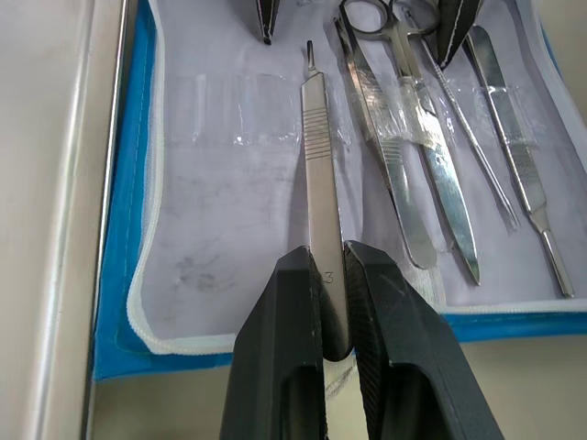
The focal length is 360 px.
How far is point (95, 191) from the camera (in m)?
0.12
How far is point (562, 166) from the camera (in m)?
0.13
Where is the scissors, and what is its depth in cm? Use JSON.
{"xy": [394, 32], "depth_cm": 15.0}
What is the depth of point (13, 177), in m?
0.13
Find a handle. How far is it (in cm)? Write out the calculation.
Pixel: (547, 236)
Edges: (545, 230), (570, 297)
Size in pixels = sqrt((570 - 545)^2 + (297 - 230)^2) = 72 px
True size: about 2.2 cm
Depth = focal length * true size / size in pixels = 360 * 2.2 / 72 = 11.0 cm
